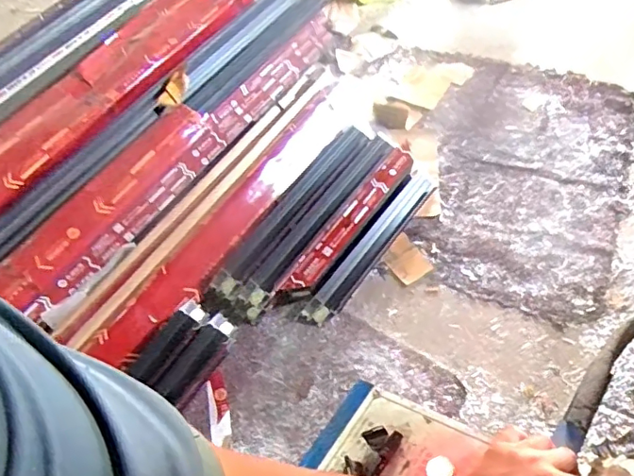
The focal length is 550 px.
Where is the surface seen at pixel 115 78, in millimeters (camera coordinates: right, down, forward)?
(-783, -616, 2228)

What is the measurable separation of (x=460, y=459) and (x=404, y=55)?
2.066 meters

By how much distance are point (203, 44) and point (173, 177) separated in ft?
2.213

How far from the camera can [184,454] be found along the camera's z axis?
0.251 meters

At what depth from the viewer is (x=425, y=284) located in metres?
1.739

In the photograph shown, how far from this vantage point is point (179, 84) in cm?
230.0

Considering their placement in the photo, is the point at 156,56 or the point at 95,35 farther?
the point at 95,35

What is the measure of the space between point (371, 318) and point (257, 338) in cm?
35.9

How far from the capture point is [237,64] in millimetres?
2352

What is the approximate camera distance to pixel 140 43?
7.874 ft

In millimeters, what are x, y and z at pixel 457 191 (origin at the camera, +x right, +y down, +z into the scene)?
(496, -164, 1947)

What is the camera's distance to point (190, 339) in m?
1.592

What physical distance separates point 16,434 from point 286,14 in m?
2.643

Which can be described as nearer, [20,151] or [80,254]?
[80,254]

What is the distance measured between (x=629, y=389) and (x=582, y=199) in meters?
0.693

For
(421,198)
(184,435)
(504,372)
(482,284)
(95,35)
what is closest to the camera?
(184,435)

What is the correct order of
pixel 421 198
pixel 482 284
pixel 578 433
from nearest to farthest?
pixel 578 433, pixel 482 284, pixel 421 198

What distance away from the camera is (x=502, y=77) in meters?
2.242

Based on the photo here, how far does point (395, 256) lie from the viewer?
1.817 metres

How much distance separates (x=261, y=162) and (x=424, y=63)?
85.8 centimetres

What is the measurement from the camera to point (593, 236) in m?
1.793

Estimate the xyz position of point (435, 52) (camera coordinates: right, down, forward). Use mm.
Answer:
(504, -784, 2379)

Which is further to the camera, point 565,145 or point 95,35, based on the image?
point 95,35
